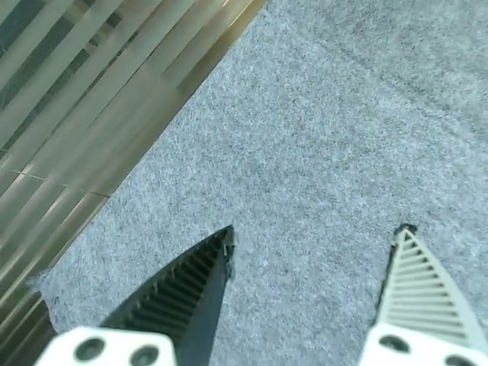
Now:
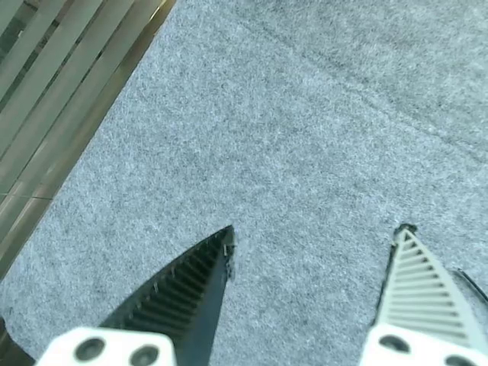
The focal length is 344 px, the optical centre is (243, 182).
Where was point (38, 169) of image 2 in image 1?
[99, 165]
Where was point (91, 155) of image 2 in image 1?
[154, 156]
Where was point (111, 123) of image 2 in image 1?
[177, 127]
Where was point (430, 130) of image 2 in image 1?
out of view
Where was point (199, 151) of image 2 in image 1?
[264, 162]
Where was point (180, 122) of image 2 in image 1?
[247, 132]
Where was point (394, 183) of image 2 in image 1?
[471, 214]
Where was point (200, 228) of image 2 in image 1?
[258, 239]
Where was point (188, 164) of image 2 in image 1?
[251, 174]
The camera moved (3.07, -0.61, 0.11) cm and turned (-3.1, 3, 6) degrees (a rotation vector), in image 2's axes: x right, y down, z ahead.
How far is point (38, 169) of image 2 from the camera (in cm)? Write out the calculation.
In image 1: (99, 165)
Lens distortion: small
With the camera's turn undone = (99, 165) rotated by (3.1, -3, -6) degrees = (75, 162)
Parallax in x = 75 - 38 = 37 px
Pixels from centre = 75 - 243 = -168 px
Depth = (focal length * move right - pixels from centre * move ahead) / parallax = (344 * 3.07 - (-168) * 0.11) / 37 = (1056.08 - (-18.48)) / 37 = 1074.56 / 37 = 29.0 cm
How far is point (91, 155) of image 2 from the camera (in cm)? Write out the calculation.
In image 1: (154, 156)
Lens distortion: small
With the camera's turn undone = (154, 156) rotated by (3.1, -3, -6) degrees = (131, 147)
Parallax in x = 131 - 91 = 40 px
Pixels from centre = 131 - 243 = -112 px
Depth = (focal length * move right - pixels from centre * move ahead) / parallax = (344 * 3.07 - (-112) * 0.11) / 40 = (1056.08 - (-12.32)) / 40 = 1068.4 / 40 = 26.7 cm
